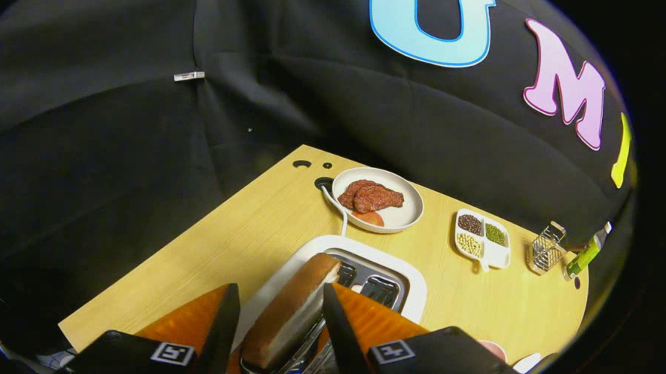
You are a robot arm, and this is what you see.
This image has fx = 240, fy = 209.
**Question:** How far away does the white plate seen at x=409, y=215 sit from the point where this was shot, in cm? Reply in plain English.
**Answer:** In camera coordinates, the white plate seen at x=409, y=215 has a depth of 51.1 cm.

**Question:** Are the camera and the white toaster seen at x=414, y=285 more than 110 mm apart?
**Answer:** Yes

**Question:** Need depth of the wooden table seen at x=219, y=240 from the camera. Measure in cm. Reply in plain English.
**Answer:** From the viewpoint of this photo, the wooden table seen at x=219, y=240 is 38.8 cm away.

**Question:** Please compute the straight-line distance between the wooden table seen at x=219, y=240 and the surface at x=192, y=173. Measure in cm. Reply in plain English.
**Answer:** In the real scene, the wooden table seen at x=219, y=240 and the surface at x=192, y=173 are separated by 41.2 cm, point to point.

